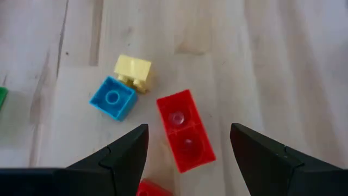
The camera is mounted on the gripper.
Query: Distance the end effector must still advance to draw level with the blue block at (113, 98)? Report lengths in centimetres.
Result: 6.3 cm
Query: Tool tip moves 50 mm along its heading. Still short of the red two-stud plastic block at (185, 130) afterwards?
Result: No
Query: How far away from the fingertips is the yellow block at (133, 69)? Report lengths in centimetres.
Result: 8.7 cm
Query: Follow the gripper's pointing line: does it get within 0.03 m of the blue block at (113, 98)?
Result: No
